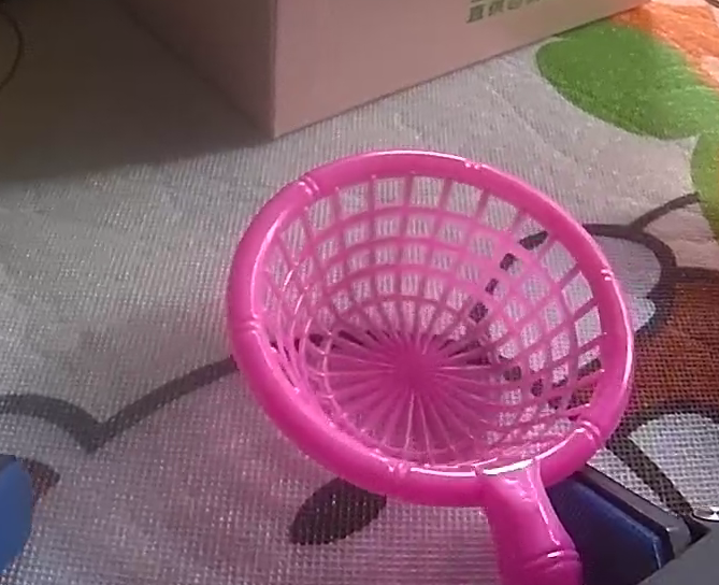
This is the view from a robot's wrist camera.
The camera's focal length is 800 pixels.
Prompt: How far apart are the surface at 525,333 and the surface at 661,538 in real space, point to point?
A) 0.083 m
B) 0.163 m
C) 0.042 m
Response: A

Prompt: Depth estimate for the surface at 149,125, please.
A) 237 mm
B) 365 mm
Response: A

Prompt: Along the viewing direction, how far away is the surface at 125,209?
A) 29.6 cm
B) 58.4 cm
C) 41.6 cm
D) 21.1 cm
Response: D

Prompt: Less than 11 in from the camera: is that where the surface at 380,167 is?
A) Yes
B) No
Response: A

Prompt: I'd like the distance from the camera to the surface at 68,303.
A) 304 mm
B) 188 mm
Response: B

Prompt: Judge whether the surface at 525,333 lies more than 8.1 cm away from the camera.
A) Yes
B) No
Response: A

